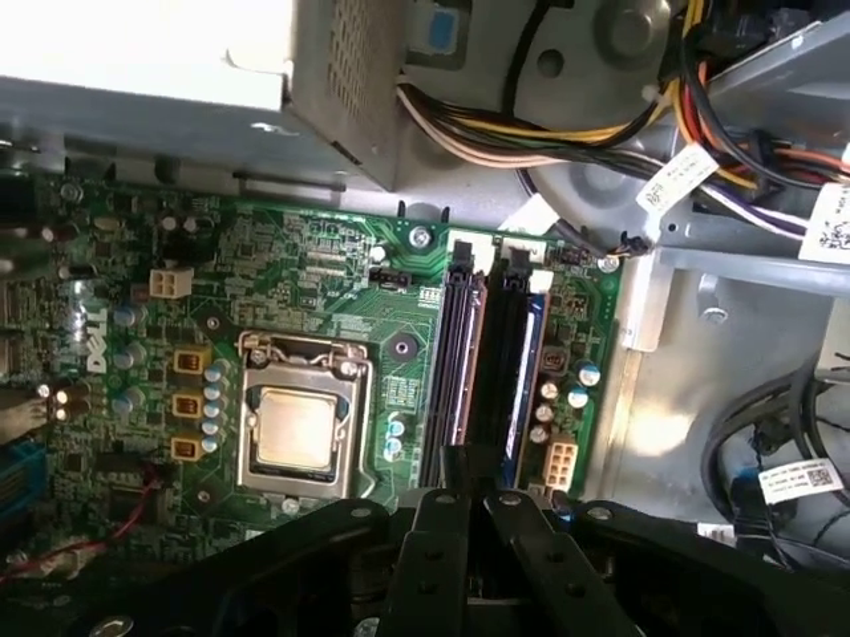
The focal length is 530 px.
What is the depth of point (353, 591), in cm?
10.6
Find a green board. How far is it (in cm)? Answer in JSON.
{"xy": [282, 268], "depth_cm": 20.1}
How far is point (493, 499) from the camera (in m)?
0.125
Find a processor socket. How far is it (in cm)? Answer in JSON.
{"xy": [306, 385], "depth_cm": 20.4}
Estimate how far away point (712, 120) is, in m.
0.121
